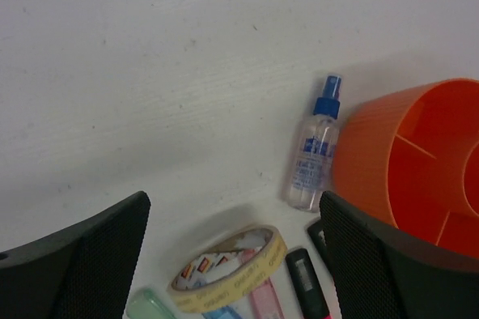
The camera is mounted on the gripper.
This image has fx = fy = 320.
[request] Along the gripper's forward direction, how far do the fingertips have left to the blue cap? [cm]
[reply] around 15.0cm
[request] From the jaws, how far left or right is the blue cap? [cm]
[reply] right: 8.2cm
